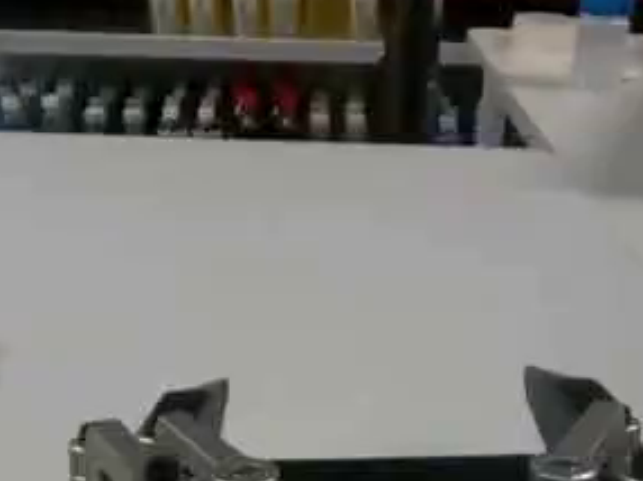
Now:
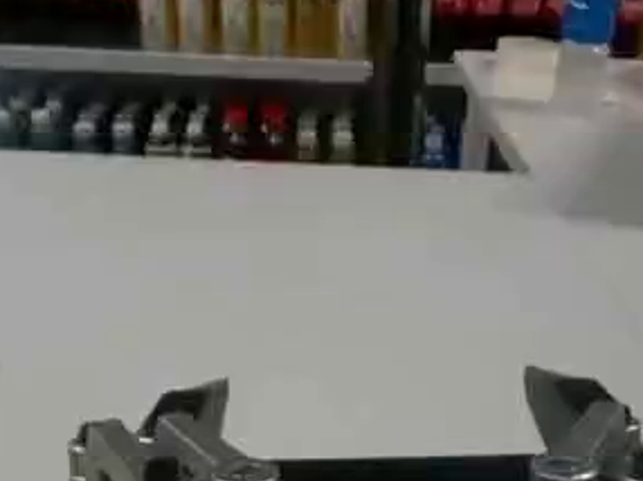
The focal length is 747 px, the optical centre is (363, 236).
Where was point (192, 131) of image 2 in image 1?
[203, 115]
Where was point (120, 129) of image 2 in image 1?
[131, 114]
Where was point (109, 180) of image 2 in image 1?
[116, 161]
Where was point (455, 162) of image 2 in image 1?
[470, 140]
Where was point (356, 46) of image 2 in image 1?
[368, 25]
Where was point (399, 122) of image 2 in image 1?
[413, 103]
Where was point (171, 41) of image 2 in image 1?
[182, 24]
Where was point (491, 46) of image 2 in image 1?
[506, 23]
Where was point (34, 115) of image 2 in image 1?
[45, 101]
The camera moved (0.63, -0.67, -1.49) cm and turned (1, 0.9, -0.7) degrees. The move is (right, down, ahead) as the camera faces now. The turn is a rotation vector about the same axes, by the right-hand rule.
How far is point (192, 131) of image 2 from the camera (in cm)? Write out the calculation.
Match in image 1: (203, 115)
Lens distortion: small
Without the rotation = (203, 115) rotated by (-1, -0.9, 0.7) degrees = (193, 126)
Disparity in y = 126 - 131 = -5 px, too small to triangulate
Depth by eye ≈ 145.4 cm
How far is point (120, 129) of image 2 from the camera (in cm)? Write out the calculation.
Match in image 1: (131, 114)
Lens distortion: small
Without the rotation = (131, 114) rotated by (-1, -0.9, 0.7) degrees = (120, 124)
Disparity in y = 124 - 129 = -5 px, too small to triangulate
Depth by eye ≈ 145.2 cm
